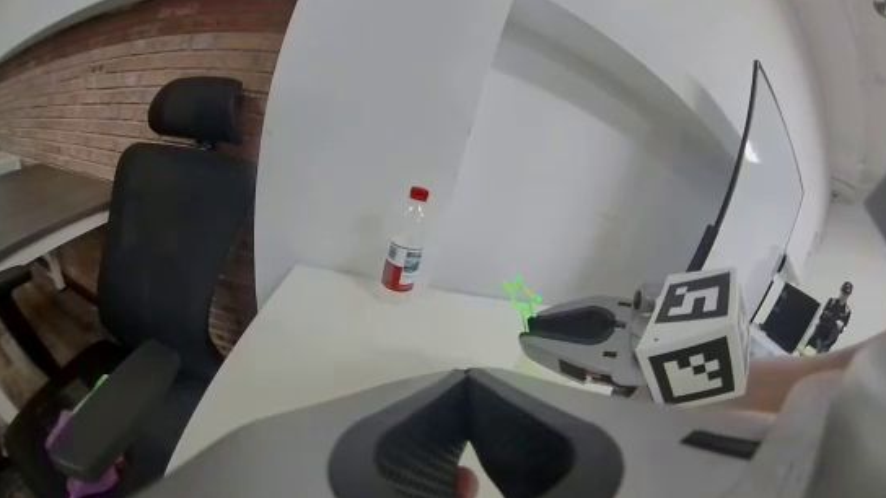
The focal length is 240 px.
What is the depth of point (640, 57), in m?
0.405
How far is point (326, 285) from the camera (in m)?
0.457
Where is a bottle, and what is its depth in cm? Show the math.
Location: (399, 275)
Edges: (395, 299), (417, 187)
Size in the image = √((417 − 395)² + (299 − 187)²) = 114 px
True size ≈ 20.6 cm
Depth = focal length × true size ÷ size in the image = 240 × 20.6 ÷ 114 = 43.4 cm
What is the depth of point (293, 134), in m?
0.395
